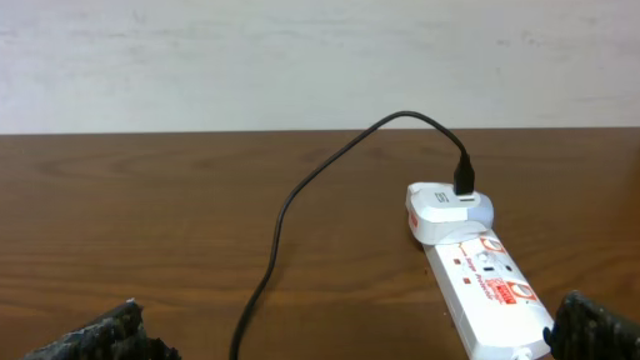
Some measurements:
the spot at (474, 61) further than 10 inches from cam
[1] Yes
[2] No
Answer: 1
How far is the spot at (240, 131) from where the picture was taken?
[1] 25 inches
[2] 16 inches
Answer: 1
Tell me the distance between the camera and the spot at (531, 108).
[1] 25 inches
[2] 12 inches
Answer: 1
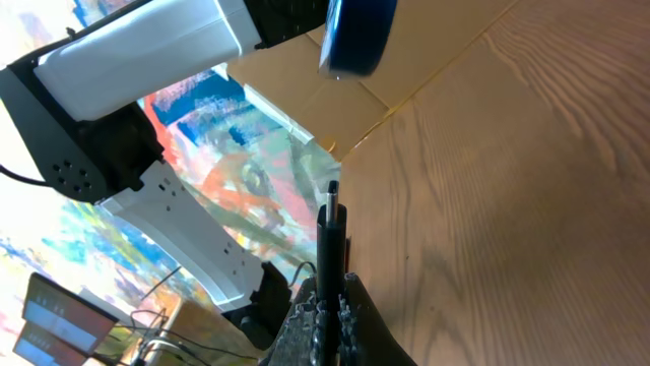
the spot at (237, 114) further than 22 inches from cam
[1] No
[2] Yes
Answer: 2
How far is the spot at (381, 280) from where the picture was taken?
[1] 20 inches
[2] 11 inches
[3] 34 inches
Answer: 1
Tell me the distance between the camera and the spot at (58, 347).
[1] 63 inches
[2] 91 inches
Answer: 1
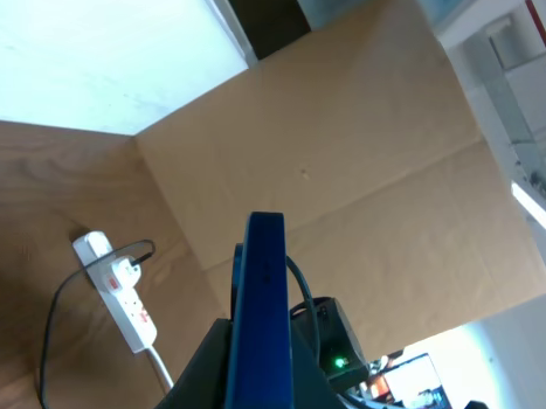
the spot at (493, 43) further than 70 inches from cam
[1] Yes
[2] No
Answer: 1
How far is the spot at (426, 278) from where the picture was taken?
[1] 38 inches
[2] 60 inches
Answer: 1
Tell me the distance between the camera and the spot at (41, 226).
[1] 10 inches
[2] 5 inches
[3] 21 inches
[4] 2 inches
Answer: 3
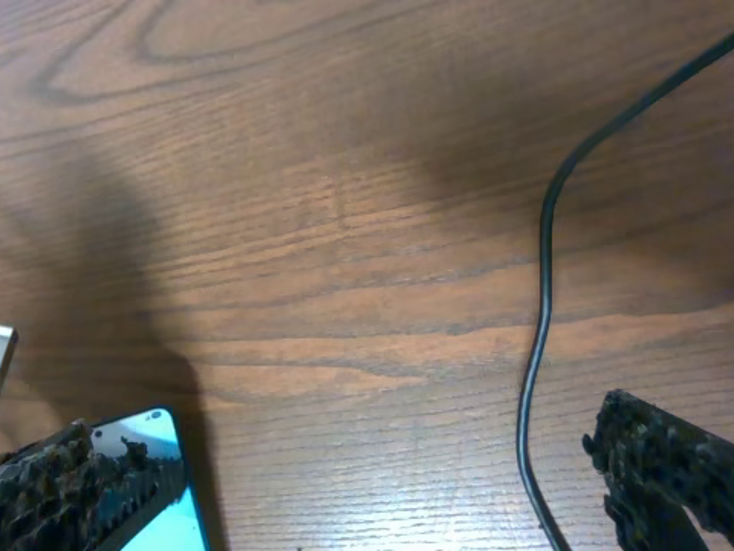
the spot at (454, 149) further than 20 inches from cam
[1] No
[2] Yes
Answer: 1
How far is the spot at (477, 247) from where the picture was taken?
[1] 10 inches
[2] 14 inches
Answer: 1
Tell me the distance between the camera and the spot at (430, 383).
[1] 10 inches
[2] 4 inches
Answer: 1
